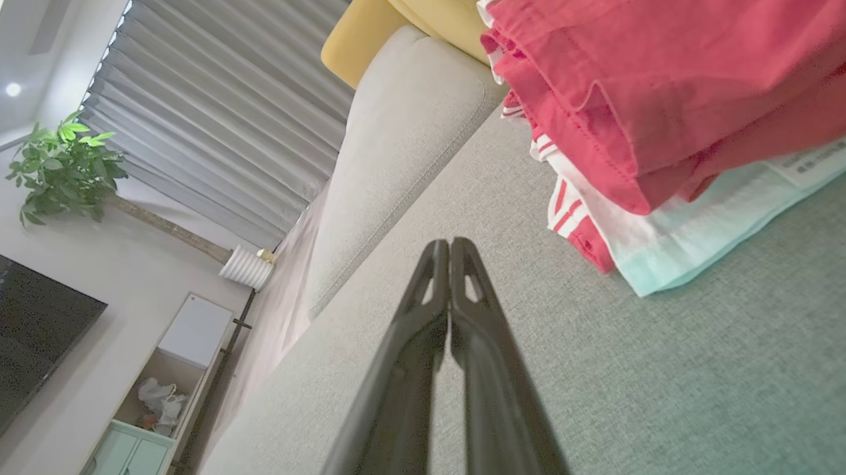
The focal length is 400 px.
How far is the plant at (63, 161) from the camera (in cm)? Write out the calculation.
True span ~ 65.1 cm
Edges: (53, 130), (81, 216)
Span in the image = sqrt((81 - 53)**2 + (216 - 130)**2) = 90 px
Depth = focal length * true span / span in the image = 400 * 65.1 / 90 = 289.3 cm
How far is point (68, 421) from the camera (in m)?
2.041
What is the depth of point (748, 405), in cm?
12.2
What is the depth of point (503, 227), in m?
0.263
